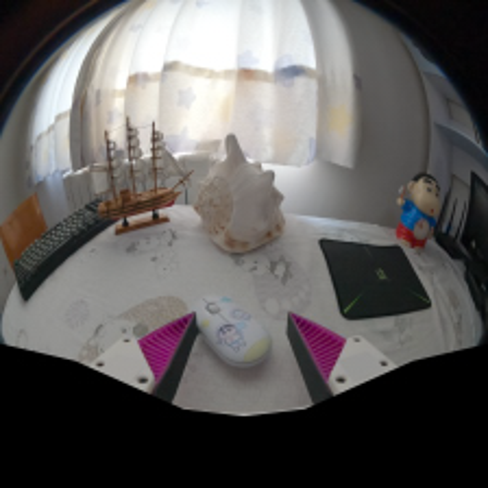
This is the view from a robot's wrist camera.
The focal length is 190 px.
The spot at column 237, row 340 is one inch above the table.
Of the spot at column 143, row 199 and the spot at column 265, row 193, the spot at column 265, row 193 is higher.
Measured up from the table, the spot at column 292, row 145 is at seven inches.
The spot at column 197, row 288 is zero inches above the table.
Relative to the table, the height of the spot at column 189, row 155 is four inches.
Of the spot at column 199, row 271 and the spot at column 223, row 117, the spot at column 223, row 117 is higher.
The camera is eight inches above the table.
